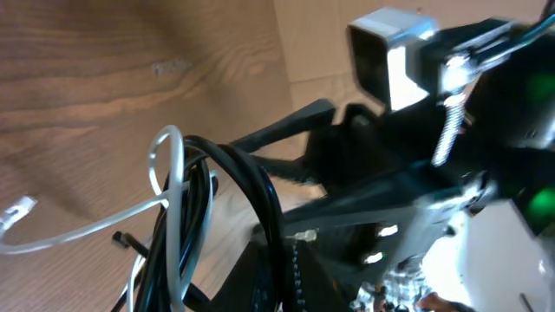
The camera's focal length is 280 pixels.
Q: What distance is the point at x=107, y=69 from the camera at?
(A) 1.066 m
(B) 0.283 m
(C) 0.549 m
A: (B)
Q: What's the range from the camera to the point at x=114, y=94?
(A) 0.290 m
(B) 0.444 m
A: (A)
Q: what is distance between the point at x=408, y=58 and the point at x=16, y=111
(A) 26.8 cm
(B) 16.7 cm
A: (A)
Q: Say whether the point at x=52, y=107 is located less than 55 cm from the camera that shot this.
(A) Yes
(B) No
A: (A)
